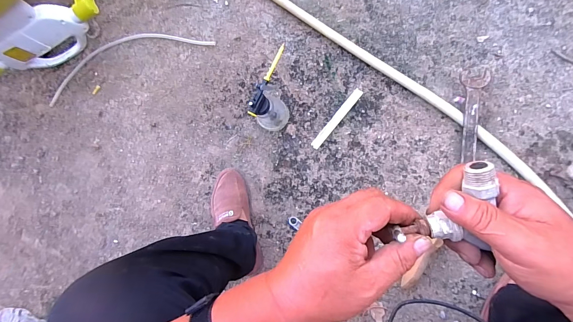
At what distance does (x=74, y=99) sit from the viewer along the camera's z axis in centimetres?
88.0

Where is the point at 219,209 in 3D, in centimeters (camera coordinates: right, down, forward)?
(-16.4, 11.8, 74.7)

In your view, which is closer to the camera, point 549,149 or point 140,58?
point 549,149

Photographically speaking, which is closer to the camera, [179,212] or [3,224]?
[179,212]

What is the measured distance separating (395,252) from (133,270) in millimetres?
300

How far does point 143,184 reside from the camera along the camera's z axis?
2.817 ft

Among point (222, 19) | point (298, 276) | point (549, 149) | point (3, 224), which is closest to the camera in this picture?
point (298, 276)

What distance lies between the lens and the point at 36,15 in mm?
710

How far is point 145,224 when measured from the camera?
0.861 metres

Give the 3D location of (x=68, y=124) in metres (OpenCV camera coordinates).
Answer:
(-0.638, -0.107, 0.890)

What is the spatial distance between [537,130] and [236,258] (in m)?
0.663

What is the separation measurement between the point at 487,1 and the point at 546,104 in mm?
252

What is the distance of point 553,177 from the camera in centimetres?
61.1

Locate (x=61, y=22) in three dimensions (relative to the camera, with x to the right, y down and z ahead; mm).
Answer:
(-551, -339, 744)

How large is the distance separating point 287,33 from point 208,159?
383mm

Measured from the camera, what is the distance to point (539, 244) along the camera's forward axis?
7.71 inches

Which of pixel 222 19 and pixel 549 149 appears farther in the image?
pixel 222 19

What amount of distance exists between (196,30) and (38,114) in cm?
54.5

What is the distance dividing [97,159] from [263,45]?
0.585m

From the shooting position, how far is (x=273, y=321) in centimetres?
23.4

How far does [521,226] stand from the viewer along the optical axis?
20.4cm

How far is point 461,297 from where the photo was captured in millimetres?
633

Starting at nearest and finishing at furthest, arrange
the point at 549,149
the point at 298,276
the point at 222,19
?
the point at 298,276
the point at 549,149
the point at 222,19
